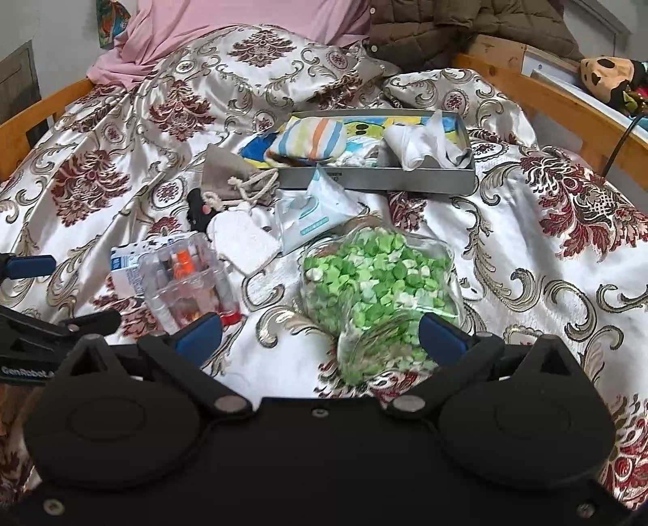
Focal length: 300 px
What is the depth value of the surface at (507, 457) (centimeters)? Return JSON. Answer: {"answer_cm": 3.5}
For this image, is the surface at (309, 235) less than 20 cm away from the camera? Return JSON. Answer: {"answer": false}
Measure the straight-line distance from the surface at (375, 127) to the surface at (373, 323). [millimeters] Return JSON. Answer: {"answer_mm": 456}
